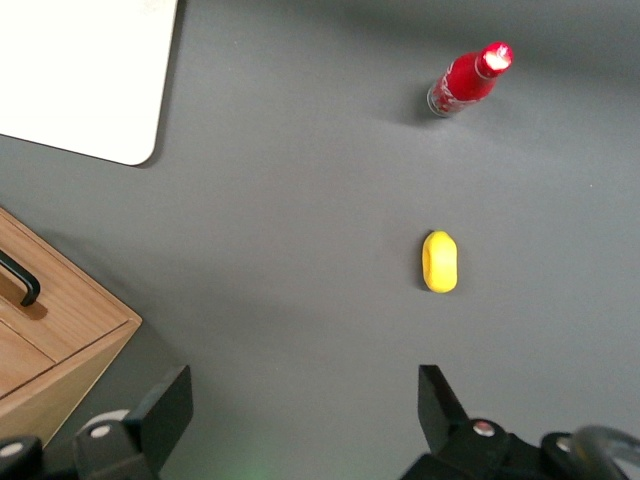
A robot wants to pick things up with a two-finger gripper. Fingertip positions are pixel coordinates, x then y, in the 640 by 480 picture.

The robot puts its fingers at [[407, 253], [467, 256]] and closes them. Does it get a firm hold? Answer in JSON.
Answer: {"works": true}

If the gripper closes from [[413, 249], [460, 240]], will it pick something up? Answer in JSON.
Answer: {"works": true}

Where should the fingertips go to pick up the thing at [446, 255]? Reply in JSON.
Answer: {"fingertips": [[415, 261], [458, 259]]}

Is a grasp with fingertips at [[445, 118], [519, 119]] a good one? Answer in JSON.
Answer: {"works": false, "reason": "misses"}

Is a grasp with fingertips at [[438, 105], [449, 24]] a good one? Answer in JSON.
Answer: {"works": false, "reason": "misses"}

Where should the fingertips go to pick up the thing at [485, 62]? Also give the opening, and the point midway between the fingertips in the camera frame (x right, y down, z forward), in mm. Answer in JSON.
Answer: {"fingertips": [[450, 52], [522, 71]], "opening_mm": 73, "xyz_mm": [158, -175, 373]}

